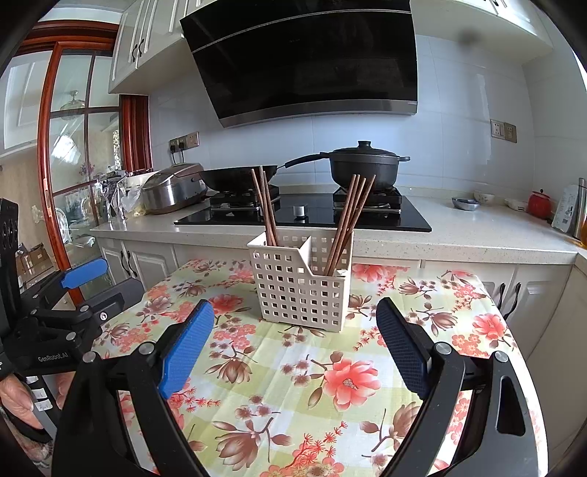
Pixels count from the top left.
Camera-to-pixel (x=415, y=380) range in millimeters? 64 millimeters
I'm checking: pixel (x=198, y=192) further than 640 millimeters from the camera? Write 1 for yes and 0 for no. 1
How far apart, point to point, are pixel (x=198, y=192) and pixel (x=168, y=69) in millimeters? 805 millimeters
